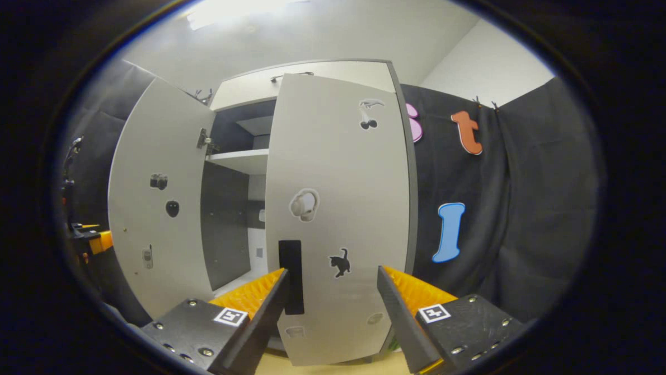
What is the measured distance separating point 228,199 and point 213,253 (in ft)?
0.65

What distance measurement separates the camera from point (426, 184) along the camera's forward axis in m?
0.71

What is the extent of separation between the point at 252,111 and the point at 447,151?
79.0cm

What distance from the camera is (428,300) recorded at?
0.255 feet

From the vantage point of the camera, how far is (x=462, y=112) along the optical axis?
0.67 meters

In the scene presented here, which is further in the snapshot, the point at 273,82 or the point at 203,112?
the point at 273,82

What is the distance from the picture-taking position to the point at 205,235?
14.66 inches

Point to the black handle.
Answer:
[291, 276]

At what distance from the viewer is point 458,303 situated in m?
0.06

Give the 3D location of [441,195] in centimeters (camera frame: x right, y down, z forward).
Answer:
(49.3, 3.8, 71.2)

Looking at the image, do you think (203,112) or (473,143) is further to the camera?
(473,143)

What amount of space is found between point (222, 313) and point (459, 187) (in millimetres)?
918

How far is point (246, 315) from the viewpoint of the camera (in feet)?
0.21

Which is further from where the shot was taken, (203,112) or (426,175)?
(426,175)

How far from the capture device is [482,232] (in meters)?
0.69

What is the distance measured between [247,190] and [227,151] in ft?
0.65

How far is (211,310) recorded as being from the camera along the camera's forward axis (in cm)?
5.8

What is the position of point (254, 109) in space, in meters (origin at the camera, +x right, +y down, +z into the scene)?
(-0.204, -0.237, 0.400)
